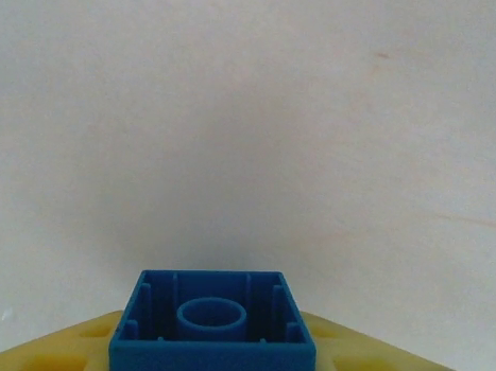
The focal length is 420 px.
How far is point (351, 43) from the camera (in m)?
0.109
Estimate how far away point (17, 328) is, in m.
0.129
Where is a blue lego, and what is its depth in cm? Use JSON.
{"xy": [211, 348], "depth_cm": 6.1}
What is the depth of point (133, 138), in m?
0.117
